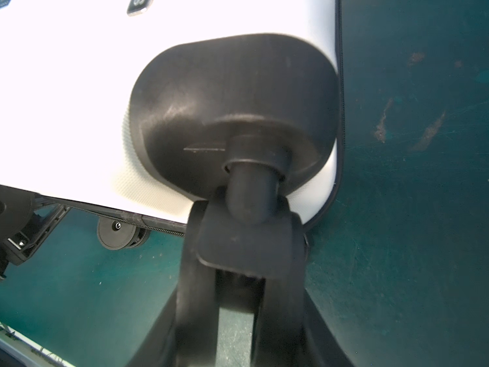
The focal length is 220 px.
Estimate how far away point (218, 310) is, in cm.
6.7
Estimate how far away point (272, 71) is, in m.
0.06
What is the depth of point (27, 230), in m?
0.26
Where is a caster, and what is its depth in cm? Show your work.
Pixel: (120, 235)
Edge pixels: (97, 230), (143, 243)
Size in the image = √((143 - 97)² + (243 - 230)²) = 48 px
Physical size ≈ 6.6 cm
Distance = focal length · physical size / size in the image = 220 · 6.6 / 48 = 30.2 cm
